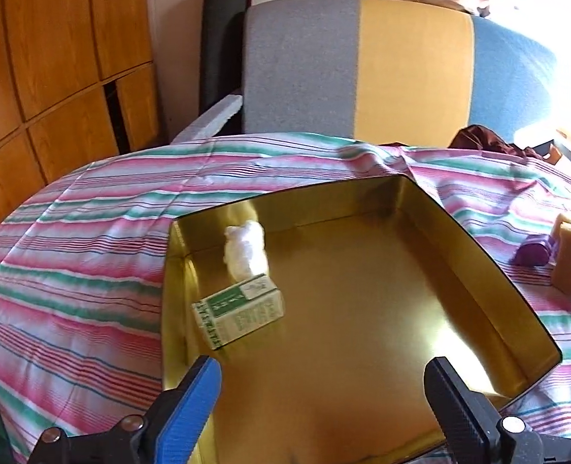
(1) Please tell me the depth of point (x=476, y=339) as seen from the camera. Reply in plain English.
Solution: The photo places point (x=476, y=339) at a depth of 0.228 m.
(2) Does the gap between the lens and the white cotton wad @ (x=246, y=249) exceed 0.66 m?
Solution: no
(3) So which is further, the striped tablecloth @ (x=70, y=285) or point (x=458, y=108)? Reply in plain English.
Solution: As for the striped tablecloth @ (x=70, y=285) and point (x=458, y=108), the farther away is point (x=458, y=108).
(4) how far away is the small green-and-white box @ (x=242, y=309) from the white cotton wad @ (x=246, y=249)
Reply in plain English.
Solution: The distance from the white cotton wad @ (x=246, y=249) to the small green-and-white box @ (x=242, y=309) is 0.070 m.
